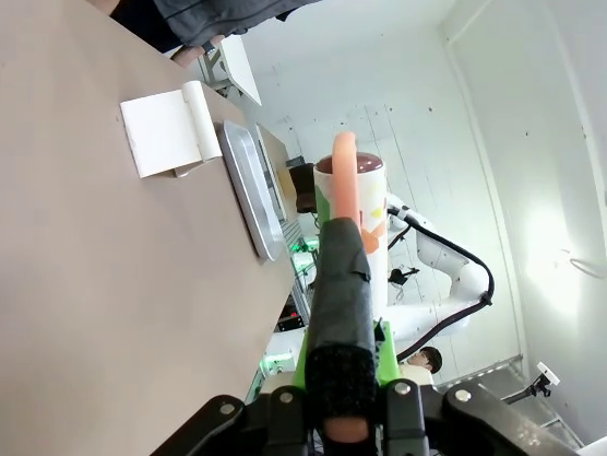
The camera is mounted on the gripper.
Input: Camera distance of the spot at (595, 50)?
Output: 161.2 centimeters
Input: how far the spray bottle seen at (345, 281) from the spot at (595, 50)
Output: 240.9 centimeters
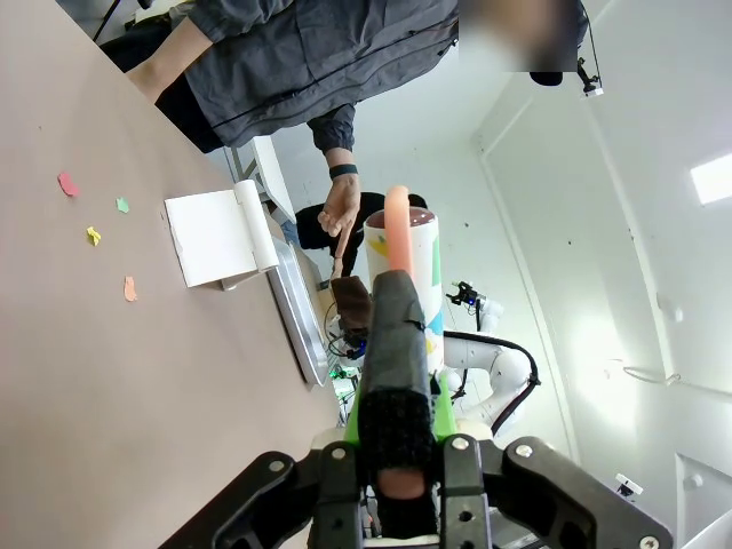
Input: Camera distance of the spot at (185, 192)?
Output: 48.6 centimeters
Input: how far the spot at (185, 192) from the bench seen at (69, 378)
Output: 35.5 centimeters
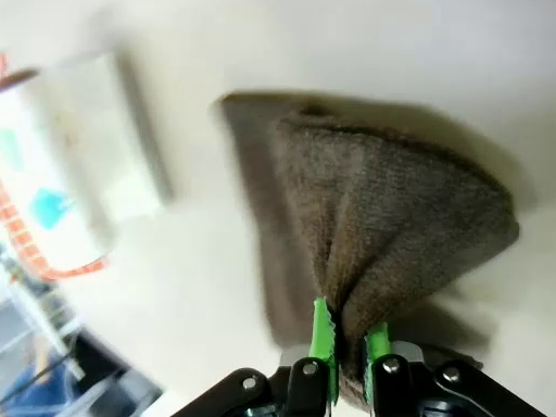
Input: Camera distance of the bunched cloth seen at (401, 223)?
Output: 12.4 centimeters
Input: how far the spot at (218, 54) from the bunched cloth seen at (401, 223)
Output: 11.1 centimeters
